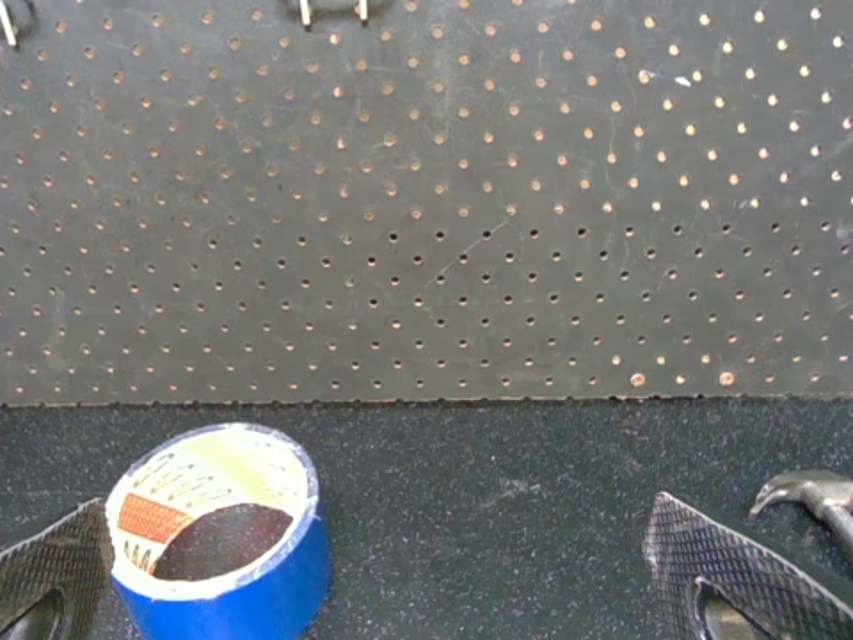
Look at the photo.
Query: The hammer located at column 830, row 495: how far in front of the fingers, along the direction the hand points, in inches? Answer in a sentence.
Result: The remaining forward travel before the fingers are even with the hammer located at column 830, row 495 is 5.0 in.
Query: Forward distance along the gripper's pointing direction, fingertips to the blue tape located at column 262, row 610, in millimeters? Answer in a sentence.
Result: The remaining forward travel before the fingers are even with the blue tape located at column 262, row 610 is 65 mm.
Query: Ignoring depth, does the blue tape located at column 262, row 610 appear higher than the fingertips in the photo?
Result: No.
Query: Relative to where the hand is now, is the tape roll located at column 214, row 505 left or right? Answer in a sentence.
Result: To center on the tape roll located at column 214, row 505, the arm must translate left.
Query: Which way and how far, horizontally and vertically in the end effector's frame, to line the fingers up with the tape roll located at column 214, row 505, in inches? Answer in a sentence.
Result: To center the tape roll located at column 214, row 505 on the tool axis, the gripper moves 3.4 in left and 5.8 in down.
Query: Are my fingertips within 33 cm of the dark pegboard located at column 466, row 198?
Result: Yes
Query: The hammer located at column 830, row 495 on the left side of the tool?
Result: No
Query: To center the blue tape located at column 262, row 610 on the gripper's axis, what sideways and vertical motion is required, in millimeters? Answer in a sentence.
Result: In the gripper's frame, pointing the fingers straight at the blue tape located at column 262, row 610 calls for a shift of 45 mm left and 122 mm down.
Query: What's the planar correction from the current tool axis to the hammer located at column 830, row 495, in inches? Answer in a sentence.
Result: To line the gripper up with the hammer located at column 830, row 495 in its own frame, it should move 8.0 in right and 4.7 in down.
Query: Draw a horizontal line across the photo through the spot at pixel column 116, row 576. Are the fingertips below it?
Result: No.
